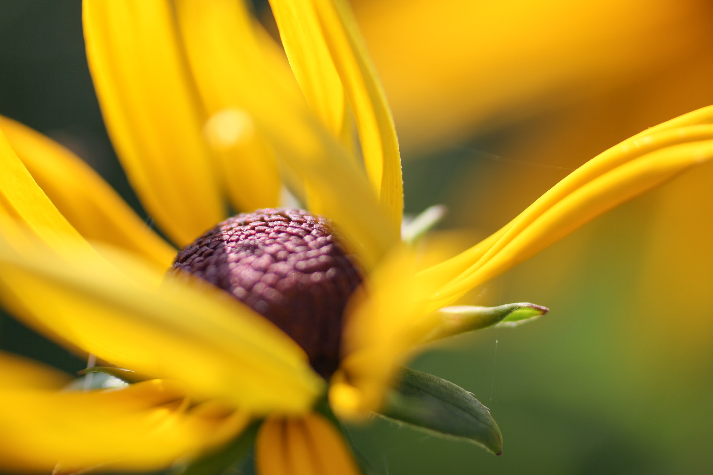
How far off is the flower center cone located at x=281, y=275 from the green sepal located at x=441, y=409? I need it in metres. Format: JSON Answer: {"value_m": 0.017}
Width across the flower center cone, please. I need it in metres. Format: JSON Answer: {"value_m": 0.012}
